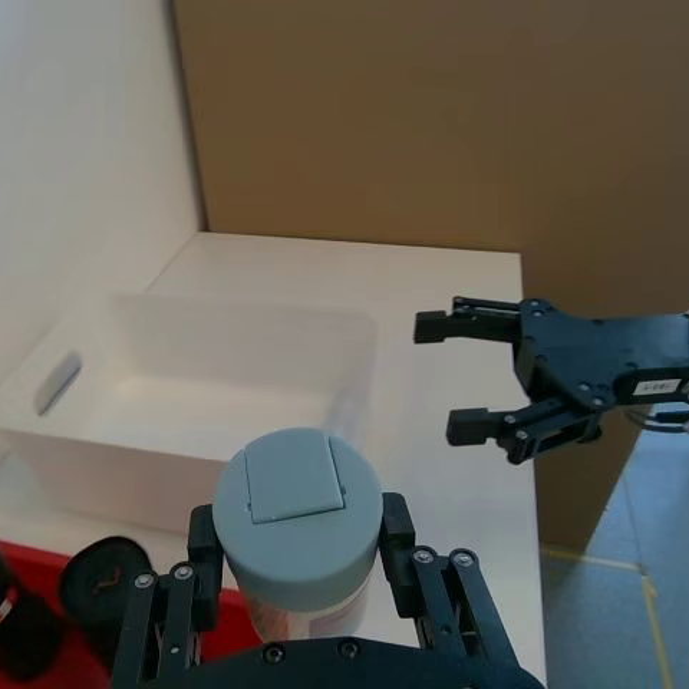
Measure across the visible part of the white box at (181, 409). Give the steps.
Physical size ≈ 22.1 cm
Edge pixels: (172, 529), (190, 299)
Size in the image = sqrt((190 - 172)^2 + (529 - 299)^2) = 231 px
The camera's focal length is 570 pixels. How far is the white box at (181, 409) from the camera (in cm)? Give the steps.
Distance from the camera = focal length * physical size / size in the image = 570 * 22.1 / 231 = 54.5 cm
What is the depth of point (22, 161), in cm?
54.9
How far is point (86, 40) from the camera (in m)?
0.62
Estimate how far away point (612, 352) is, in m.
0.29
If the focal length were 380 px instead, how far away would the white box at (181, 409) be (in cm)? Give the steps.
Distance from the camera = focal length * physical size / size in the image = 380 * 22.1 / 231 = 36.4 cm
